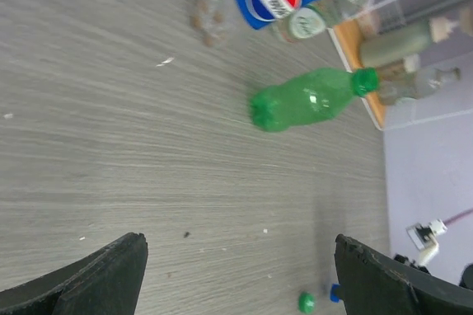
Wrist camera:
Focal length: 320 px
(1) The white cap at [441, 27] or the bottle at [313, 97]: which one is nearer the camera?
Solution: bottle
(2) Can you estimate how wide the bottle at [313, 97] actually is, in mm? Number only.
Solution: 57
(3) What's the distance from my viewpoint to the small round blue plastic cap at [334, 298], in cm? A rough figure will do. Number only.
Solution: 54
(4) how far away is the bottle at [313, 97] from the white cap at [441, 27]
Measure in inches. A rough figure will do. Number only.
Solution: 18
